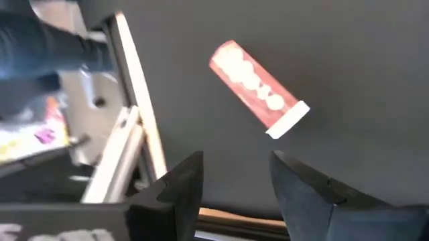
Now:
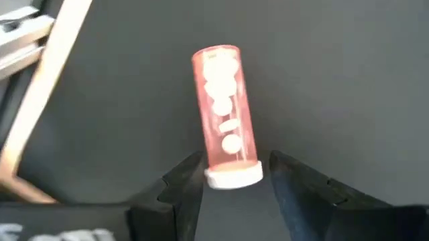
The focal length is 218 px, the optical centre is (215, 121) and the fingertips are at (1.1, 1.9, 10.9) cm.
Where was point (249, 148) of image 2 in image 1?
[286, 99]
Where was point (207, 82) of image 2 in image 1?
[229, 75]
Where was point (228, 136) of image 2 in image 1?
[268, 98]
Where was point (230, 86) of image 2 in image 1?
[247, 66]
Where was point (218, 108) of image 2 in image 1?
[250, 85]
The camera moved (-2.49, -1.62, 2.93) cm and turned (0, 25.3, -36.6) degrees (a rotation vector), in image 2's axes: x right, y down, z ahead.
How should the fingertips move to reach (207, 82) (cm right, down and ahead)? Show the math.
Match in image 1: (229, 75)
Lens distortion: small
Without the rotation = (229, 75) rotated by (0, -25.3, 36.6) degrees = (163, 60)
Parallax in x = 163 - 207 = -44 px
Pixels from centre = 163 - 215 = -52 px
Depth = (focal length * move right - pixels from centre * move ahead) / parallax = (218 * (-2.49) - (-52) * 2.93) / (-44) = (-542.82 - (-152.36)) / (-44) = -390.46 / (-44) = 8.9 cm
Right of the camera = (x - centre x) * depth / focal length = (207 - 215) * 8.9 / 218 = -0.3 cm
Down from the camera = (y - centre y) * depth / focal length = (82 - 121) * 8.9 / 218 = -1.6 cm
From the fingertips = (right, down, depth) - fingertips = (-0.3, -1.6, 8.9) - (1.1, 1.9, 10.9) = (-1.4, -3.5, -2.0) cm
Between the fingers? no
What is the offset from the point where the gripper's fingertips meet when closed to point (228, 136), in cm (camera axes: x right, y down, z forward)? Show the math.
Match in image 1: (268, 98)
Lens distortion: small
Without the rotation = (268, 98) rotated by (0, -25.3, 36.6) degrees = (180, 104)
Parallax in x = 180 - 228 = -48 px
Pixels from centre = 180 - 215 = -35 px
Depth = (focal length * move right - pixels from centre * move ahead) / parallax = (218 * (-2.49) - (-35) * 2.93) / (-48) = (-542.82 - (-102.55)) / (-48) = -440.27 / (-48) = 9.2 cm
Right of the camera = (x - centre x) * depth / focal length = (228 - 215) * 9.2 / 218 = 0.5 cm
Down from the camera = (y - centre y) * depth / focal length = (136 - 121) * 9.2 / 218 = 0.6 cm
From the fingertips = (right, down, depth) - fingertips = (0.5, 0.6, 9.2) - (1.1, 1.9, 10.9) = (-0.6, -1.3, -1.7) cm
Between the fingers? maybe
